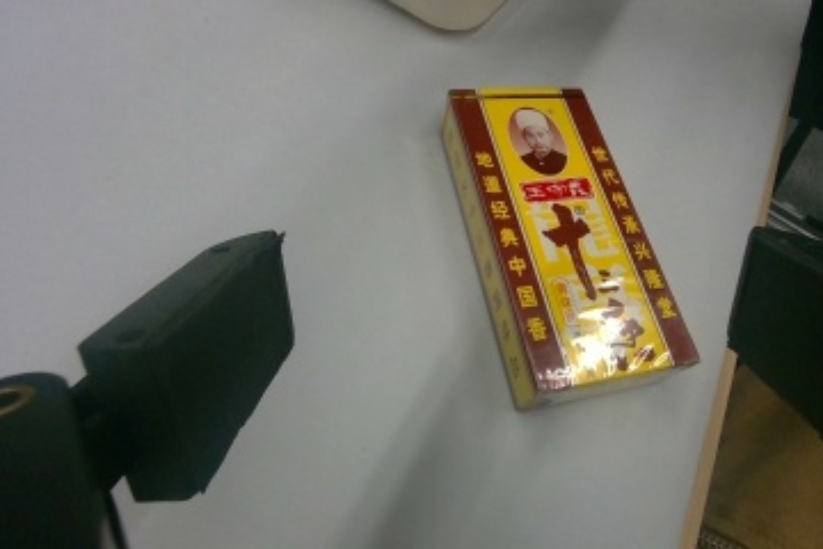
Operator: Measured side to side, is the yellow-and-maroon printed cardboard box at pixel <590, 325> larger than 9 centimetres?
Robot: no
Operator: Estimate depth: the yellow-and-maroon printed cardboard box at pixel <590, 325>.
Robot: 16.0 centimetres
